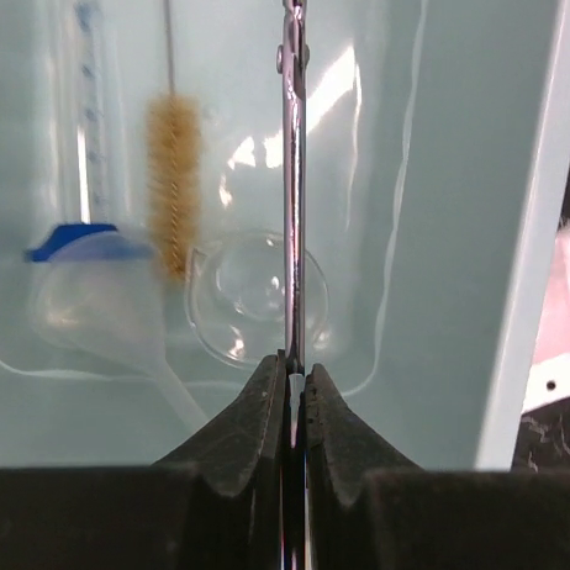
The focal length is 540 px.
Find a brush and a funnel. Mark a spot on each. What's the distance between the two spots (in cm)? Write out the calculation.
Brush: at (173, 126), depth ~ 25.7 cm
Funnel: at (96, 309), depth ~ 25.7 cm
Gap across the image ~ 9.6 cm
Depth gap = 25.7 - 25.7 = 0.0 cm
Total distance = sqrt(gap across the image**2 + depth gap**2) = sqrt(9.6**2 + 0.0**2) = 9.6 cm
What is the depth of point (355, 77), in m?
0.263
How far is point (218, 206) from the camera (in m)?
0.268
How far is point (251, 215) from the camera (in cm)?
27.1
